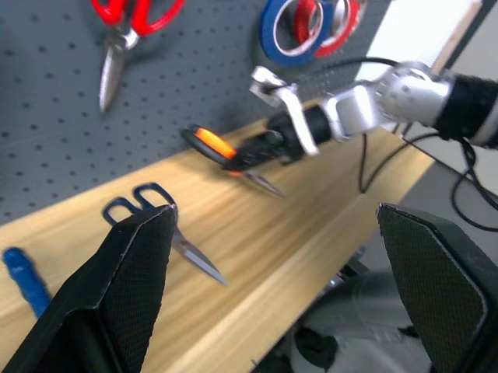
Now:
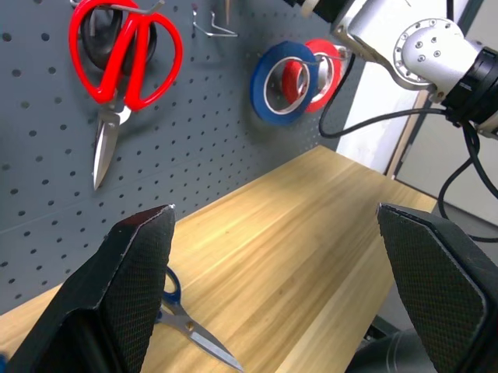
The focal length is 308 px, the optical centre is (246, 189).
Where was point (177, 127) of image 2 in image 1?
[183, 58]
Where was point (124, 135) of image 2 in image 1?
[131, 61]
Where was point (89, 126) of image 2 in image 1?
[97, 47]
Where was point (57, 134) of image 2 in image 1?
[65, 53]
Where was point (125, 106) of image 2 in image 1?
[132, 30]
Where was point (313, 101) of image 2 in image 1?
[324, 45]
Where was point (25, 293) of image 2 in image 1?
[38, 202]
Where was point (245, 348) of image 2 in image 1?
[231, 268]
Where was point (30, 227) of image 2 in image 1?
[42, 141]
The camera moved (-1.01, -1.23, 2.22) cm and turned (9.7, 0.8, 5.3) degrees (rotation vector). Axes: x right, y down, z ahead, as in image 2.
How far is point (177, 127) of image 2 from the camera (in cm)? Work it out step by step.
In image 1: (183, 58)
Lens distortion: small
With the camera's turn undone = (183, 58) rotated by (-9.7, -0.8, -5.3) degrees = (173, 122)
Parallax in y = 122 - 127 = -5 px, too small to triangulate
Depth by eye ≈ 36.3 cm
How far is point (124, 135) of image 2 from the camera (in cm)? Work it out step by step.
In image 1: (131, 61)
Lens distortion: small
With the camera's turn undone = (131, 61) rotated by (-9.7, -0.8, -5.3) degrees = (123, 129)
Parallax in y = 129 - 135 = -6 px, too small to triangulate
Depth by eye ≈ 31.4 cm
